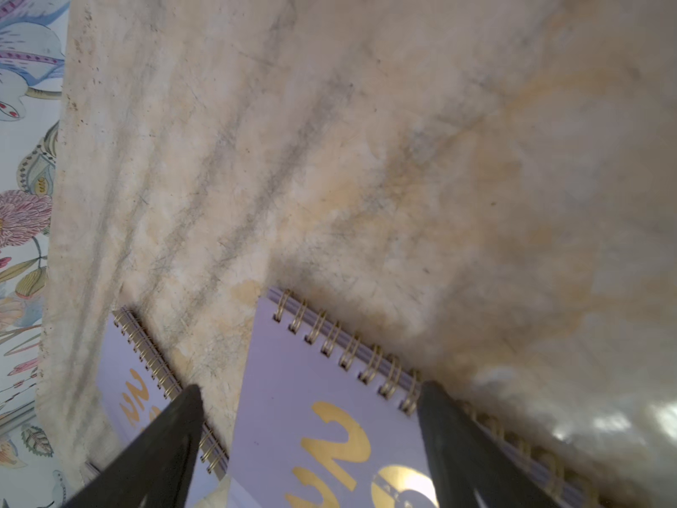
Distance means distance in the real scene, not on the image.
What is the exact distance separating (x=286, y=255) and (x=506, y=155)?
91 mm

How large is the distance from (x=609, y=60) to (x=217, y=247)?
0.160 m

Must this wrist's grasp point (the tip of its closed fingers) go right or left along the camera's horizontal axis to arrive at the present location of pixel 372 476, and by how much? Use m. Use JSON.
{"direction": "right", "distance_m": 0.022}

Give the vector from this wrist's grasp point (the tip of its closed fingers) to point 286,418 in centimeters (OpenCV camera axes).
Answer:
(-1.8, 2.8, 4.4)

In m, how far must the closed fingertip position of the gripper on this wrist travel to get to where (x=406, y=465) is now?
0.046

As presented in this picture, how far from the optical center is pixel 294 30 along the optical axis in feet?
0.337

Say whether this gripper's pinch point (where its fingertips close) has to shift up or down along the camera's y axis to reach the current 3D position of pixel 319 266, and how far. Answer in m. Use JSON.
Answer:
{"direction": "up", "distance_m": 0.042}

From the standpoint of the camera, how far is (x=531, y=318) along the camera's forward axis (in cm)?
9.2

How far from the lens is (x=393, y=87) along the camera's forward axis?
93mm

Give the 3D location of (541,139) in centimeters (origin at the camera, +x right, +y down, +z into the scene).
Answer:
(5.3, -2.9, 8.0)

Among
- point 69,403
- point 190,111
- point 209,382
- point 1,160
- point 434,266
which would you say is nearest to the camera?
point 434,266

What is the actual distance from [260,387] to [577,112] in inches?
6.10

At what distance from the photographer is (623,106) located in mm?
72

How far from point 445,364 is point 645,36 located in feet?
0.316

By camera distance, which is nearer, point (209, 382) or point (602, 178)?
point (602, 178)

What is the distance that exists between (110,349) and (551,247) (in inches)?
12.47

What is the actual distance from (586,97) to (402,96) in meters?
0.045

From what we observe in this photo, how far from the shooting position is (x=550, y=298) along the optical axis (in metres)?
0.089

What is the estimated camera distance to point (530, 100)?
79mm

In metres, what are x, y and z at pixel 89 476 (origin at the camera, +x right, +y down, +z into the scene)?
(-0.442, 0.368, 0.475)

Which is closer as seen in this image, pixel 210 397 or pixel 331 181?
pixel 331 181

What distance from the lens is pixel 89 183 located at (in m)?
0.215

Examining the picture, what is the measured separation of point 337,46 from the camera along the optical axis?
3.82 inches

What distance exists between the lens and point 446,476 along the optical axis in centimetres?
8.8

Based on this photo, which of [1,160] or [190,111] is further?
[1,160]

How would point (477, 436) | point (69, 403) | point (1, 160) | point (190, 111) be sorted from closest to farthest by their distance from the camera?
point (477, 436) < point (190, 111) < point (1, 160) < point (69, 403)

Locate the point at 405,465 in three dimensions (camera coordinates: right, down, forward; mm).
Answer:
(25, 74, 113)
